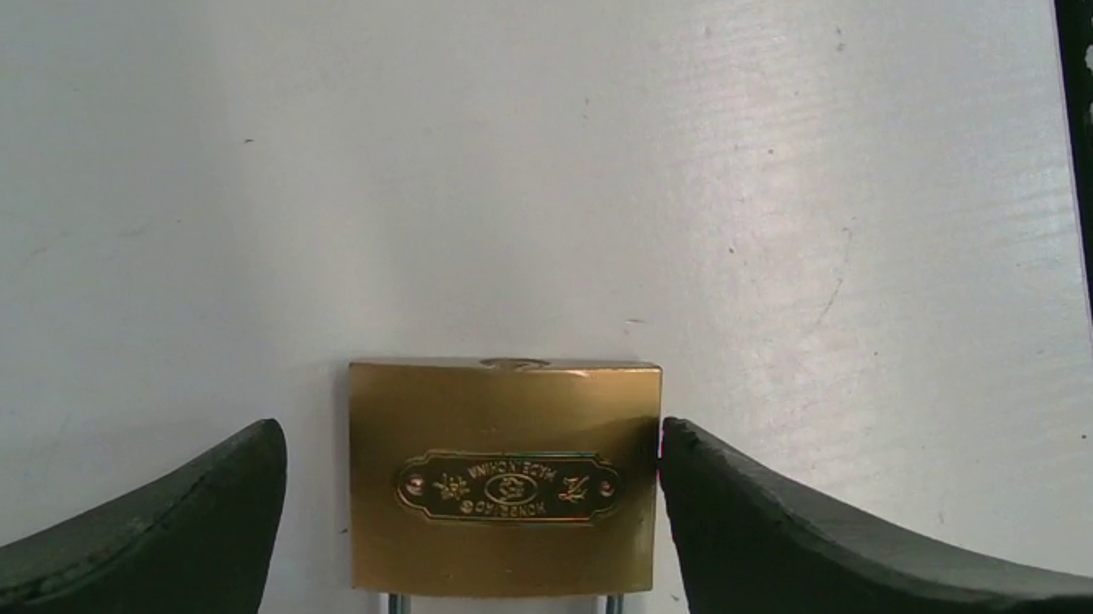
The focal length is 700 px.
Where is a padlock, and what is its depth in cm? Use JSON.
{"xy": [502, 442], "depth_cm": 14.7}
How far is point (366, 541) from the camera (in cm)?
15.4
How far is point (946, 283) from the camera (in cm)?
15.6
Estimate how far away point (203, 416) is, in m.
0.164
